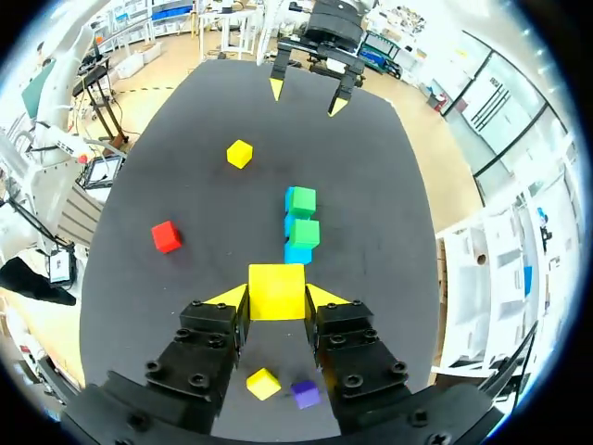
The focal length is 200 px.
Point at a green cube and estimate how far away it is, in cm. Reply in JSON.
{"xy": [303, 229], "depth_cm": 23.3}
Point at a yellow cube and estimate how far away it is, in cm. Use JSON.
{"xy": [239, 153], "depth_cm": 29.5}
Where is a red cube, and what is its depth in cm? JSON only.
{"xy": [165, 234], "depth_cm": 22.3}
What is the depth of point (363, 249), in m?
0.302
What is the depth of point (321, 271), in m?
0.276
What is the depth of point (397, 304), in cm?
27.3
